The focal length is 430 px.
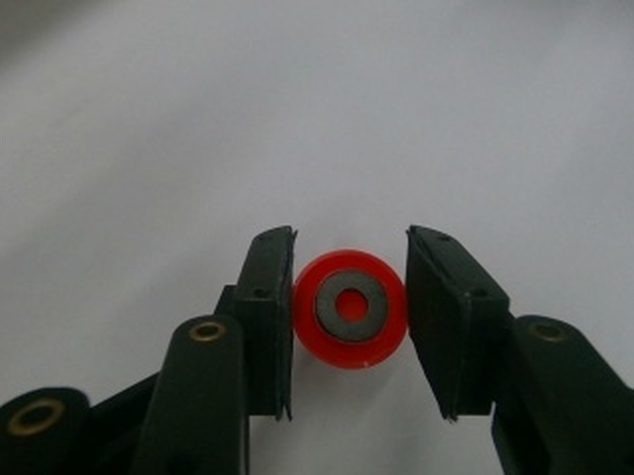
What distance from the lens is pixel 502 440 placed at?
0.218ft

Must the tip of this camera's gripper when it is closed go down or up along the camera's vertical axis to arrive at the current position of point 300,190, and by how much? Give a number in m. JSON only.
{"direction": "up", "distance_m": 0.024}

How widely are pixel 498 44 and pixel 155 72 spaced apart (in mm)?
145

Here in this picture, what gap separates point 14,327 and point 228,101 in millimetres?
103

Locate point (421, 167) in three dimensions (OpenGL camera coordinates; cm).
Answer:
(3.8, 2.6, -15.8)

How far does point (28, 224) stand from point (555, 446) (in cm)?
15.0

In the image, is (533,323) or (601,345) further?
(601,345)

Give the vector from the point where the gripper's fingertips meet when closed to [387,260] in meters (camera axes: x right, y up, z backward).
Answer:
(0.016, 0.000, -0.028)

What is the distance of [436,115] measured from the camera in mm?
169

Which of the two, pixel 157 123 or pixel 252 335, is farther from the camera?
pixel 157 123

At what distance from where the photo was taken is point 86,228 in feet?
0.45

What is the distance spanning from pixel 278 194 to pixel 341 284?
66 millimetres

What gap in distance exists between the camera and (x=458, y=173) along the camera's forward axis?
0.16m

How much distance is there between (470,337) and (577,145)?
138mm

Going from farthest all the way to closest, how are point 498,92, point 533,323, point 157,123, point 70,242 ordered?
point 498,92 > point 157,123 > point 70,242 > point 533,323

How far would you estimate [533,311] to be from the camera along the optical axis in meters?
0.14

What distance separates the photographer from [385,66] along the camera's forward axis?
178 mm

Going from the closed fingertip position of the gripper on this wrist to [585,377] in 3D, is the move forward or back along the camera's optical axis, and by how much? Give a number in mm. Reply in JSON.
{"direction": "back", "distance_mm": 56}

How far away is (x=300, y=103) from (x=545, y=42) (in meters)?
0.12

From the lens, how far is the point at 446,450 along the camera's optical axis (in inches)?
4.70

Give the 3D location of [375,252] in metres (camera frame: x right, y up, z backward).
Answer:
(0.019, -0.005, -0.142)

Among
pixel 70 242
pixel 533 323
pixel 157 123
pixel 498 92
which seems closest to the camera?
pixel 533 323

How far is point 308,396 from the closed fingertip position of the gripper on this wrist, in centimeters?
4.0

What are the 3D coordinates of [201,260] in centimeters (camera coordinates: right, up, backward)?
(-3.7, -0.7, -13.6)

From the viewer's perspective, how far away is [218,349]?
6.4 cm

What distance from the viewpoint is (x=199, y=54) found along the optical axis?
0.17m

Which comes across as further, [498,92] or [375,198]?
[498,92]
